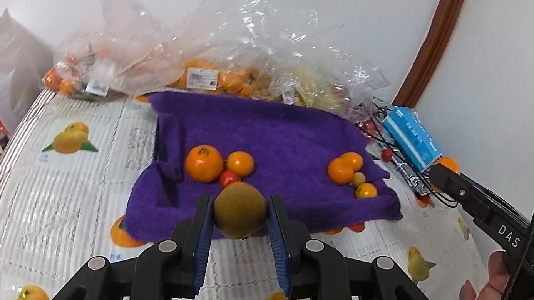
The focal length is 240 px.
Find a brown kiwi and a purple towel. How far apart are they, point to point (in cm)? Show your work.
Brown kiwi: pixel (239, 214), depth ~ 10.4 cm
Purple towel: pixel (282, 128), depth ~ 40.2 cm
Offset across the image ~ 9.2 cm
Depth offset = 40.2 - 10.4 = 29.8 cm
Straight-line distance = sqrt(offset across the image**2 + depth offset**2) = sqrt(9.2**2 + 29.8**2) = 31.2 cm
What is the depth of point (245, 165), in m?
0.286
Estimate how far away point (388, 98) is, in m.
0.673
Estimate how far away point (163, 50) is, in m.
0.288
